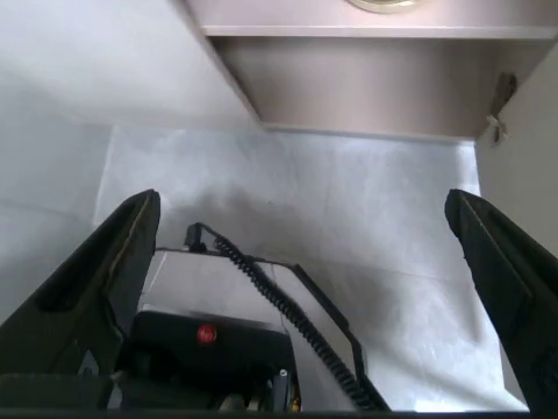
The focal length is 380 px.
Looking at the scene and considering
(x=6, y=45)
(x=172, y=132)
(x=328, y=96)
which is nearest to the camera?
(x=6, y=45)

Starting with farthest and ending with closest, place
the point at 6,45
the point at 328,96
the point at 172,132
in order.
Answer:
the point at 172,132 → the point at 328,96 → the point at 6,45

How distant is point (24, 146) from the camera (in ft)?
2.370

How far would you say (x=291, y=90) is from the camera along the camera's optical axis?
2.394 feet

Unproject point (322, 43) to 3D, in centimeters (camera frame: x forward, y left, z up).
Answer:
(72.3, -8.3, 31.8)

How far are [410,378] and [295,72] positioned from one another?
2.042ft

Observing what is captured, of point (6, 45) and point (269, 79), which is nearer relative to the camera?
point (6, 45)

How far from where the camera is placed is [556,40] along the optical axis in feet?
1.294

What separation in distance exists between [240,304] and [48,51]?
0.446 m

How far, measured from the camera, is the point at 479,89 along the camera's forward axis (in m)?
0.654

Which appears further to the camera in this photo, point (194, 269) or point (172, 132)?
point (172, 132)

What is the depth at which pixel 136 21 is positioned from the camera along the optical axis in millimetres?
417

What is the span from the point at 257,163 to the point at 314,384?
1.602 feet

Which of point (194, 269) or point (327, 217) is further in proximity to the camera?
point (327, 217)

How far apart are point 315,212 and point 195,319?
0.348m

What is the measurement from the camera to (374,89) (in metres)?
0.696

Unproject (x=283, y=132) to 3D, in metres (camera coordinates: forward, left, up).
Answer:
(0.839, -0.009, 0.171)

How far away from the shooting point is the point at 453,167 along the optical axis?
763 mm

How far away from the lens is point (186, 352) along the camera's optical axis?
1.878ft

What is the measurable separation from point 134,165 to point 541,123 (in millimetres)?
812

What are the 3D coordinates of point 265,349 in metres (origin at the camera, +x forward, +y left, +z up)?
(0.546, 0.019, -0.202)

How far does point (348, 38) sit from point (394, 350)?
0.601 m

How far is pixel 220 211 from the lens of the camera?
853 millimetres
